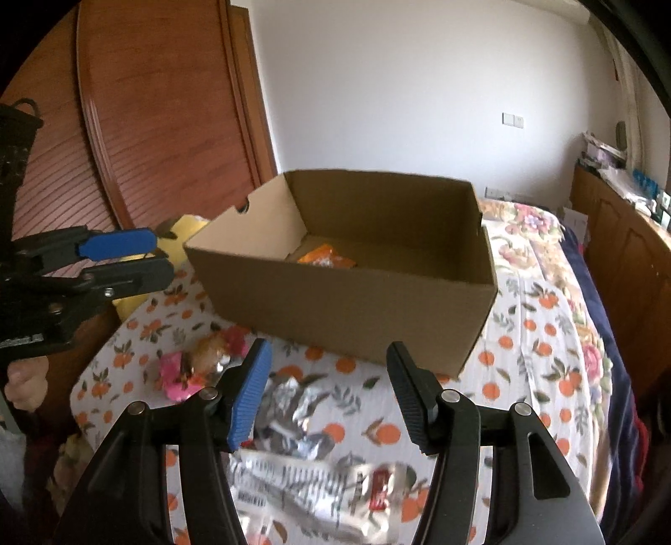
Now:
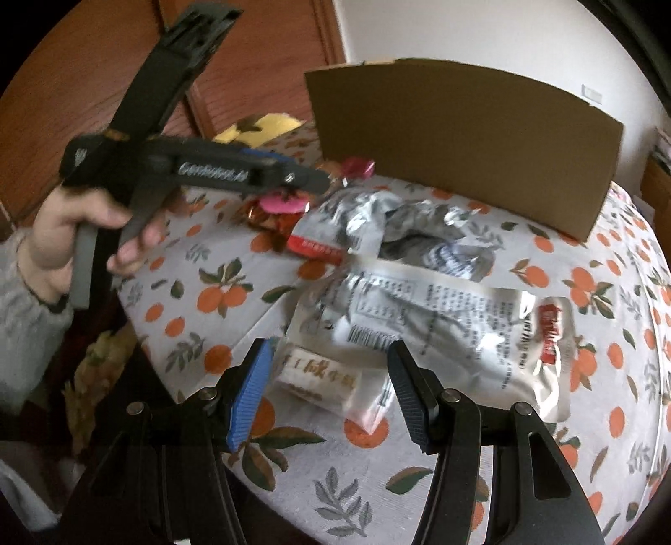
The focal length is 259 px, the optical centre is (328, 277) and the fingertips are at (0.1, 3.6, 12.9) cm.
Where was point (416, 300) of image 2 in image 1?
[275, 476]
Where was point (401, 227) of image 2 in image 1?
[266, 417]
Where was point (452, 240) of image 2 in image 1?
[298, 434]
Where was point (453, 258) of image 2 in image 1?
[303, 442]
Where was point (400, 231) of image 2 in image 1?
[265, 421]
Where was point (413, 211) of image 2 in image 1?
[274, 404]
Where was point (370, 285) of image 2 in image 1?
[243, 469]
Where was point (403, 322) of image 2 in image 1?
[267, 491]
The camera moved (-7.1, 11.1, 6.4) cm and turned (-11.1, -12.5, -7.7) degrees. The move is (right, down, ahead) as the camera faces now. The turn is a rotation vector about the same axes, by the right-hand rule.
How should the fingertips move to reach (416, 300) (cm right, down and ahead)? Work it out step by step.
Match in image 1: (275, 476)
Lens distortion: too large to triangulate
Depth ~ 13.3 cm
Right of the camera ~ 4.7 cm
Down from the camera ~ 1.2 cm
Offset = (right, down, depth) - fingertips = (4.7, 1.2, 13.3) - (0.1, 3.6, 12.9) = (4.6, -2.4, 0.4) cm
Is that point where the fingertips would close? no
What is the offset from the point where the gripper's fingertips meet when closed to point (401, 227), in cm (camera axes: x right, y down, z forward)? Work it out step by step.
Match in image 1: (266, 417)
Lens distortion: too large to triangulate
Depth ~ 16.7 cm
Right of the camera ~ 4.9 cm
Down from the camera ~ -3.4 cm
Offset = (right, down, depth) - fingertips = (4.9, -3.4, 16.7) - (0.1, 3.6, 12.9) = (4.8, -7.0, 3.8) cm
Is that point where the fingertips would close? no
